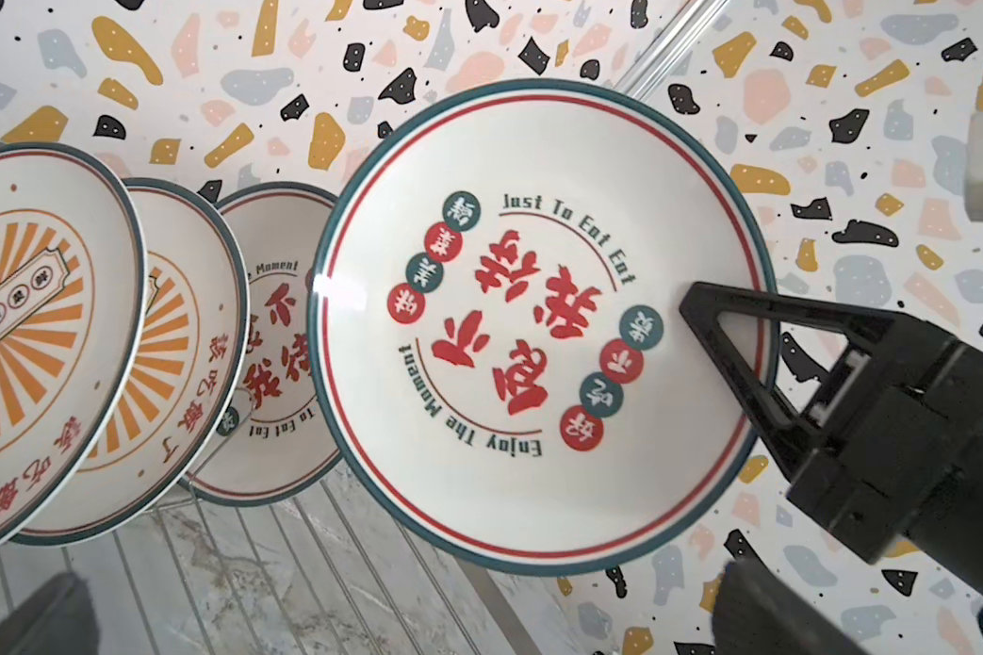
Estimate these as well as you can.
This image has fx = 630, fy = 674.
1. Turning the picture 90 degrees clockwise into portrait, which half would hold the rack at (x=303, y=647), the bottom or top?
Top.
2. The red-character plate at (x=272, y=450) would end up on which side, right or left, if the picture were turned through 180°?
Right.
